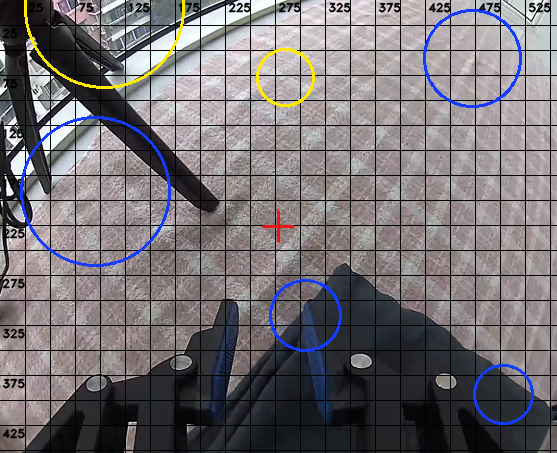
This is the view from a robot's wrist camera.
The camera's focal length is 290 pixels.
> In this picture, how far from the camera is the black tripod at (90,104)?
~4.0 inches
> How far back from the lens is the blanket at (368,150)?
~8.2 inches
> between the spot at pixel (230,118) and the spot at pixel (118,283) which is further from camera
the spot at pixel (230,118)
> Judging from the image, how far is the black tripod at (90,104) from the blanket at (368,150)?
~7.4 inches
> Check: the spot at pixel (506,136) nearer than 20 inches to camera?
yes
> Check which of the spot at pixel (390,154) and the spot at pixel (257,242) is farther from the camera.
the spot at pixel (390,154)
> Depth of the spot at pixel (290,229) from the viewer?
~7.1 inches
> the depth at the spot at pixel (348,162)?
~8.0 inches
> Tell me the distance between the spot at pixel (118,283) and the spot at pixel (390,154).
~8.6 inches
